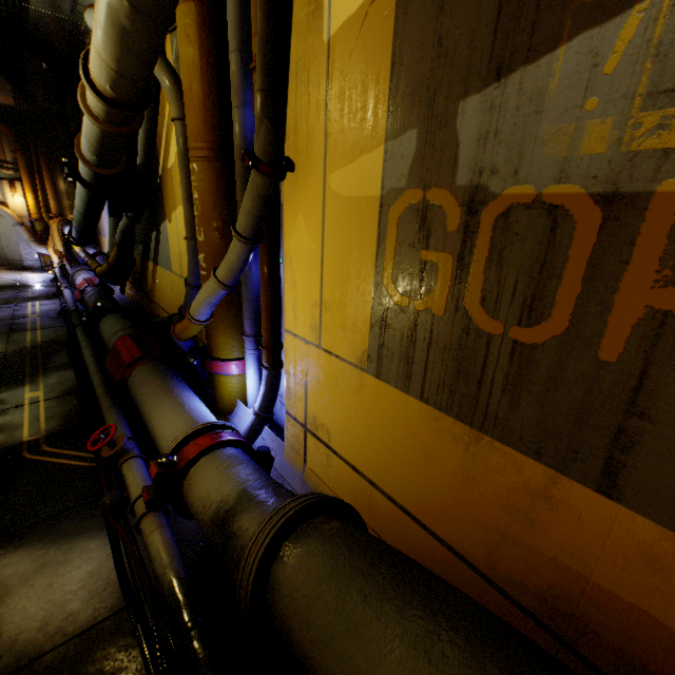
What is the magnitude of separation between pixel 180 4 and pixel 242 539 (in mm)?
5390

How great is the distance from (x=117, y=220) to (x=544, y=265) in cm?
813

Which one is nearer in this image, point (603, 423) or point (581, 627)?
point (603, 423)

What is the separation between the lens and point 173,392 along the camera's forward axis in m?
4.69

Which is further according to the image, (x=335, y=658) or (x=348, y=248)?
(x=348, y=248)

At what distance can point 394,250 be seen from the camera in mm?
2396

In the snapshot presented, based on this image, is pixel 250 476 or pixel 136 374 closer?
pixel 250 476

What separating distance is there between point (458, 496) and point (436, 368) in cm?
92

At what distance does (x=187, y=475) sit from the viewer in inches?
136

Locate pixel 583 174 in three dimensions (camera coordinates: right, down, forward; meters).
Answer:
(1.10, -0.73, 1.50)

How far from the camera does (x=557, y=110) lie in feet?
5.03

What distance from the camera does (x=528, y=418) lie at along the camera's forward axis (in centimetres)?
189

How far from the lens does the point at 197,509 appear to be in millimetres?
3113

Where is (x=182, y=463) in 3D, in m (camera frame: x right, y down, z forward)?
(-1.57, 1.28, 3.43)

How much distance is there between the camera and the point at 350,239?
8.93 ft

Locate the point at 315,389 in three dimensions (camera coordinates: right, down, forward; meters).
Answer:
(-0.23, 0.55, 3.54)

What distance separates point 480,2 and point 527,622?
3.55 metres

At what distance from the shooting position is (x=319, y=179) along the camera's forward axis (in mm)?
2881

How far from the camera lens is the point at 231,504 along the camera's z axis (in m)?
2.80

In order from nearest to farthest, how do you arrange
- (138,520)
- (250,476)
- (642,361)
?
(642,361) < (250,476) < (138,520)

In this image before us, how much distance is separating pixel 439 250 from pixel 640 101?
1042mm

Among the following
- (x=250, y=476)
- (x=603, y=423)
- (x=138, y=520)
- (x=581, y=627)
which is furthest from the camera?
(x=138, y=520)

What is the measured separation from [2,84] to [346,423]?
725 inches
